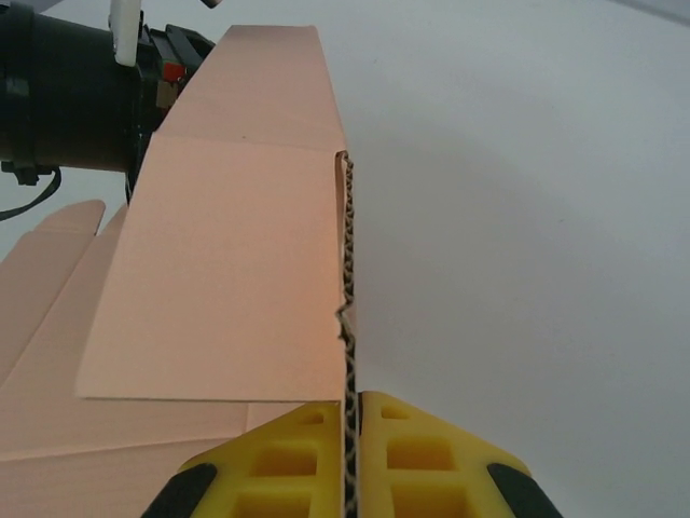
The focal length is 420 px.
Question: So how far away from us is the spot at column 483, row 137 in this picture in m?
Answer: Around 0.336 meters.

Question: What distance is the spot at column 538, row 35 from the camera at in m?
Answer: Around 0.388 meters.

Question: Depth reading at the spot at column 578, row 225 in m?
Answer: Around 0.290 meters.

